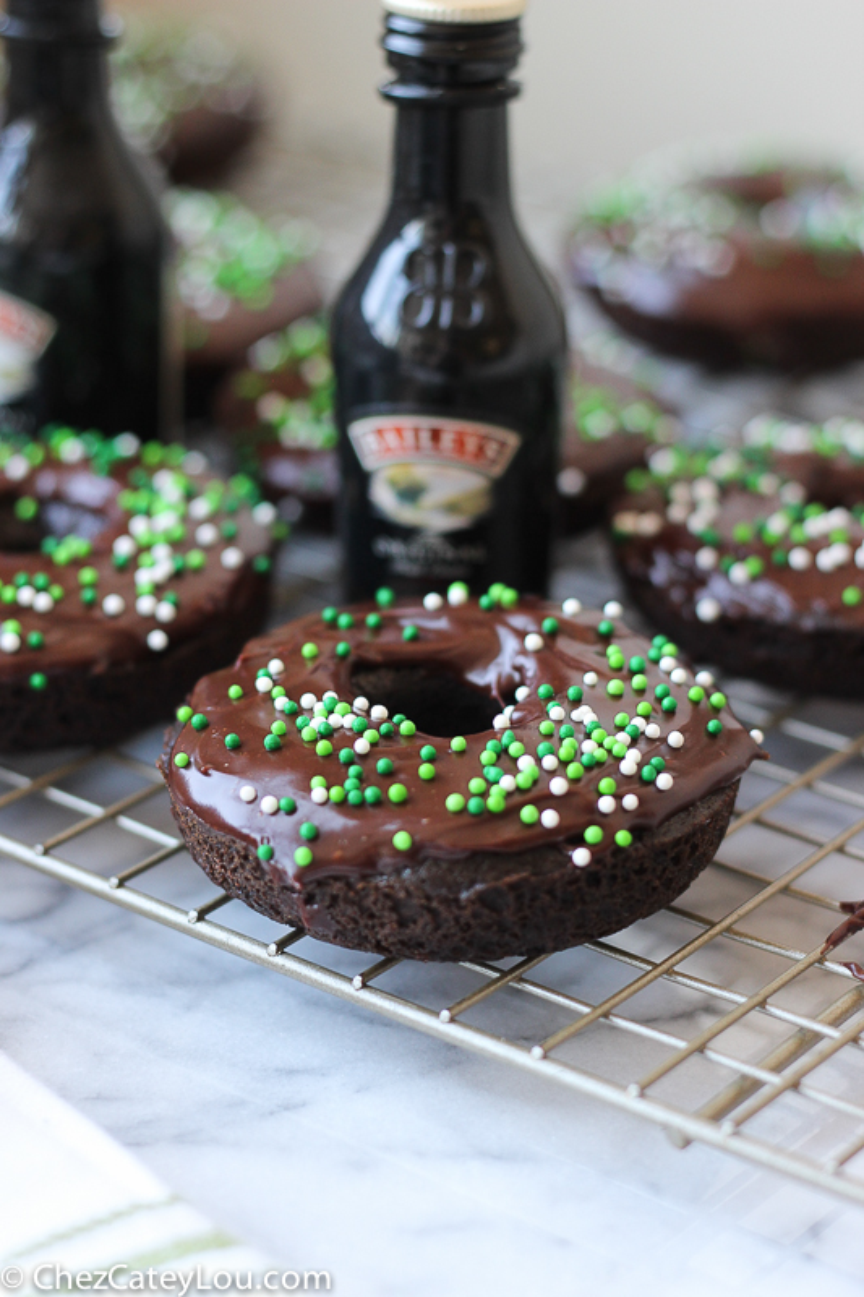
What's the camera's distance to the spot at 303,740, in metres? Somewhere near 0.315 metres.
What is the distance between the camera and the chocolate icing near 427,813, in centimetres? About 30.0 centimetres.
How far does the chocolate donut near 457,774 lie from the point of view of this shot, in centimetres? 30.7 centimetres or so.
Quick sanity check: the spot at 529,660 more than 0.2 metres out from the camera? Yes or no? yes
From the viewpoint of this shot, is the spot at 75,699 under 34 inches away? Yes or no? yes
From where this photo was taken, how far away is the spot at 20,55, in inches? 15.9 inches, roughly.
